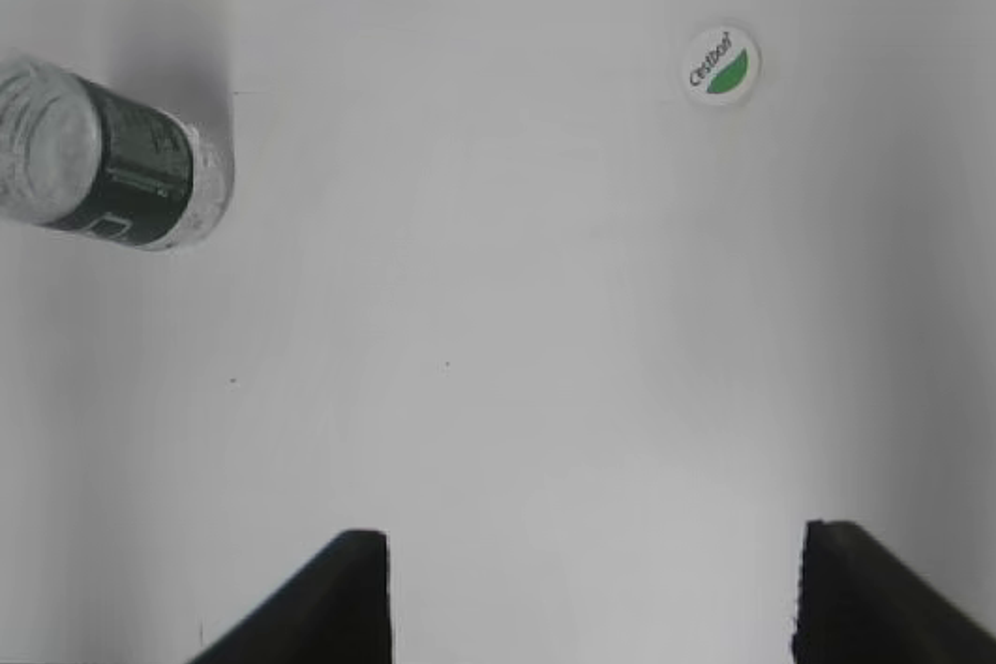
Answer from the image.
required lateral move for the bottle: left
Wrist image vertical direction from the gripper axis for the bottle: up
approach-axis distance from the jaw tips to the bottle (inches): 9.5
